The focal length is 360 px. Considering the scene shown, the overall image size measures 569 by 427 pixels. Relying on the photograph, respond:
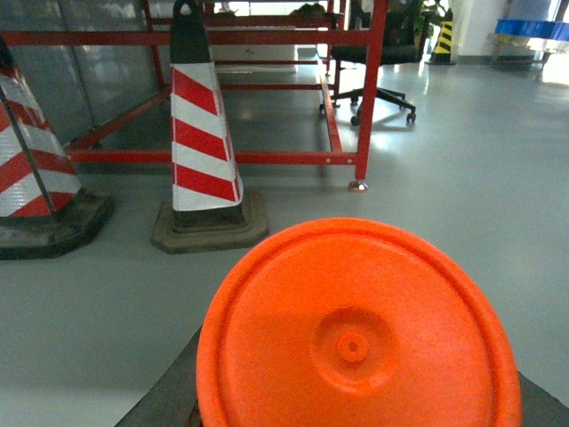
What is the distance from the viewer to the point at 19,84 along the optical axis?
39.82 inches

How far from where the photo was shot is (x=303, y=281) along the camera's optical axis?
0.220 feet

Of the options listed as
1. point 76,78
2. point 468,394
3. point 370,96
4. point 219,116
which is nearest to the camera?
point 468,394

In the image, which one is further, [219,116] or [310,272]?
[219,116]

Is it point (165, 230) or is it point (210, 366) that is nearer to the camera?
point (210, 366)

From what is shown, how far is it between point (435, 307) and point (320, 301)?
0.021 meters

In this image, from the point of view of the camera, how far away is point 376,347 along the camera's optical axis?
0.067 metres

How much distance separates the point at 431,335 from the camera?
0.215ft

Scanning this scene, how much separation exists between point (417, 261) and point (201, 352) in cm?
4.4

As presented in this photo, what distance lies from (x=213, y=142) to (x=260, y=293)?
1.034 m

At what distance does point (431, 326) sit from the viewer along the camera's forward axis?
66 mm

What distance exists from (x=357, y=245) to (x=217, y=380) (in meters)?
0.036

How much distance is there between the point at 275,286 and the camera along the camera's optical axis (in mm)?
67

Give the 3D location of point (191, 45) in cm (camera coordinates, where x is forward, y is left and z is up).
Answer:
(93.8, 26.5, 46.6)

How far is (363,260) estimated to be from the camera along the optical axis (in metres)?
0.067

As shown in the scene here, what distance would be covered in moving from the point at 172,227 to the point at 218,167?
25.3 cm

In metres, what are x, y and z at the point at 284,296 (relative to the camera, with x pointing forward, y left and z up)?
(0.067, 0.001, -0.014)

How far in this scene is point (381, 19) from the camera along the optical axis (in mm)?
1120

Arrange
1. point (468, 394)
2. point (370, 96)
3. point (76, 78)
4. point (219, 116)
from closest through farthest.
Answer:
point (468, 394) → point (219, 116) → point (370, 96) → point (76, 78)

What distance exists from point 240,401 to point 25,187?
125.4 centimetres

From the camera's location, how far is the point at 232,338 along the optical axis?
0.219 feet

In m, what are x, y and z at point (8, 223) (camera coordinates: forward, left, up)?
(1.083, 0.861, -0.003)

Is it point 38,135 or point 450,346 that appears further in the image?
point 38,135
